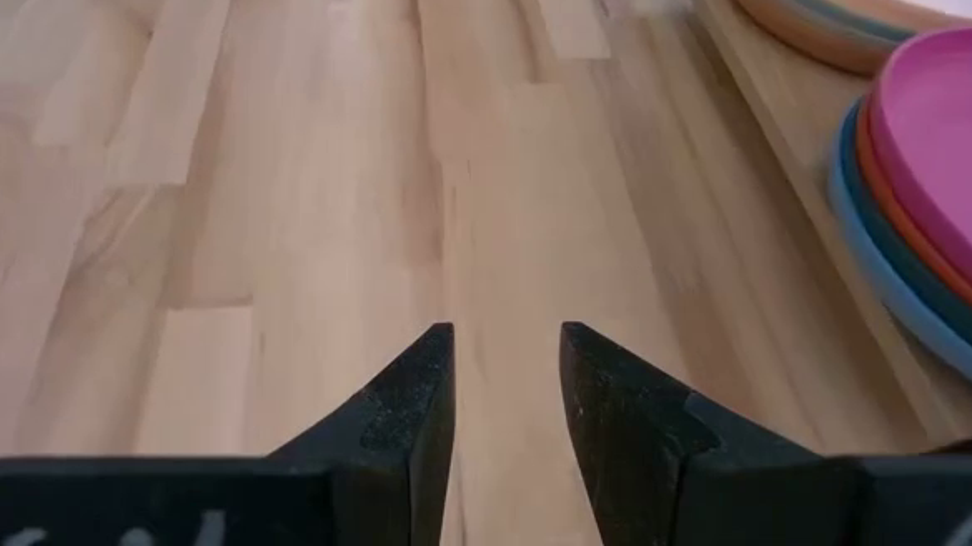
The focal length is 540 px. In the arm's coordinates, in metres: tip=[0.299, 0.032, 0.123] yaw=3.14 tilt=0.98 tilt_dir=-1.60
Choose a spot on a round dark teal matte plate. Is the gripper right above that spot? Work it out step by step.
Round dark teal matte plate: at (956, 312)
Where the gripper would land: (473, 490)
Error right in the picture: about 0.157 m
Error up in the picture: about 0.040 m
Picture right, in the arm's axes = (cos(yaw), sin(yaw)) = (cos(3.14), sin(3.14)) = (-1.000, 0.002)
Picture up, in the arm's axes = (-sin(yaw), cos(yaw)) = (-0.002, -1.000)
Move = error right * picture right + error up * picture up = 0.157 * (-1.000, 0.002) + 0.040 * (-0.002, -1.000) = (-0.157, -0.040) m
Target = tip + move = (0.299, 0.032) + (-0.157, -0.040) = (0.142, -0.008) m
Distance to move = sqrt((-0.157)^2 + (-0.040)^2) = 0.162 m
Lined up (within 0.02 m)? 0.162 >= 0.02, so no
